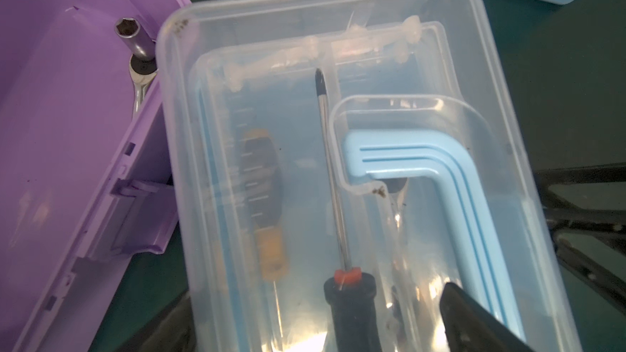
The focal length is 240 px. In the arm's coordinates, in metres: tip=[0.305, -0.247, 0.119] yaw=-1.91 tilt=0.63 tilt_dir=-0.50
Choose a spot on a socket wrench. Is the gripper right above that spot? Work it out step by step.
Socket wrench: at (138, 54)
Spot straight below the gripper: (308, 250)
Offset right in the picture ≈ -0.133 m
Offset up in the picture ≈ 0.143 m
Picture right, in the arm's axes = (cos(yaw), sin(yaw)) = (cos(-1.91), sin(-1.91)) = (-0.333, -0.943)
Picture up, in the arm's axes = (-sin(yaw), cos(yaw)) = (0.943, -0.333)
Move = offset right · picture right + offset up · picture up = -0.133 · (-0.333, -0.943) + 0.143 · (0.943, -0.333) = (0.179, 0.078) m
Target = tip + move = (0.305, -0.247) + (0.179, 0.078) = (0.484, -0.169) m
Length of the move = √(0.179² + 0.078²) = 0.195 m
Lined up (within 0.02 m)? 0.195 ≥ 0.02, so no
